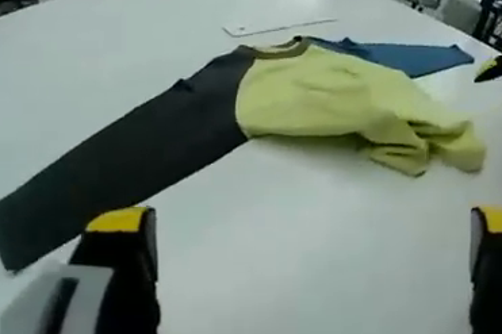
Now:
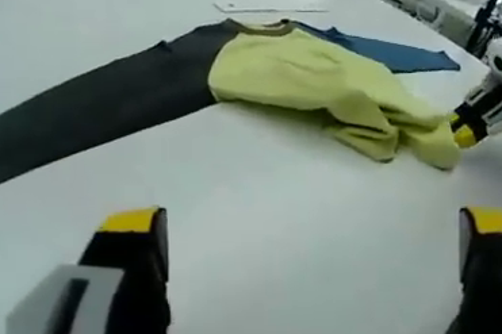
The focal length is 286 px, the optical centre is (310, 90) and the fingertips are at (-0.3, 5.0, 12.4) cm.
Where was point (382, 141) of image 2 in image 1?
[413, 155]
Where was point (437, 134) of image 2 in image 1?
[464, 139]
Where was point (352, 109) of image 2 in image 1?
[383, 128]
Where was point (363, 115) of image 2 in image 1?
[393, 133]
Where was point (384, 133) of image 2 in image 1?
[415, 147]
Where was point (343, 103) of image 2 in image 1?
[373, 124]
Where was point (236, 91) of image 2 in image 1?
[266, 126]
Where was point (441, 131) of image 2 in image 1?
[467, 136]
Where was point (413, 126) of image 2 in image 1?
[441, 136]
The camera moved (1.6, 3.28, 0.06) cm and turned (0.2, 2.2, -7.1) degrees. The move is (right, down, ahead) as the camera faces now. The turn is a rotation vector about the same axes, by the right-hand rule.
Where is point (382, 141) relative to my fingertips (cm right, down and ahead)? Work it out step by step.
Match in image 1: (413, 155)
Lens distortion: too large to triangulate
Depth by eye ≈ 30.8 cm
Right of the camera ≈ 7.9 cm
Down from the camera ≈ 5.6 cm
Offset = (right, down, depth) − fingertips = (7.9, 5.6, 30.8) − (-0.3, 5.0, 12.4) = (8.2, 0.6, 18.4) cm
Between the fingers? no
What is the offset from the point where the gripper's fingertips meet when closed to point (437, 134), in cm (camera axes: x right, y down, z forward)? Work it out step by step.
Match in image 1: (464, 139)
Lens distortion: too large to triangulate
Depth by eye ≈ 32.5 cm
Right of the camera ≈ 15.6 cm
Down from the camera ≈ 5.4 cm
Offset = (right, down, depth) − fingertips = (15.6, 5.4, 32.5) − (-0.3, 5.0, 12.4) = (15.9, 0.4, 20.1) cm
Between the fingers? no
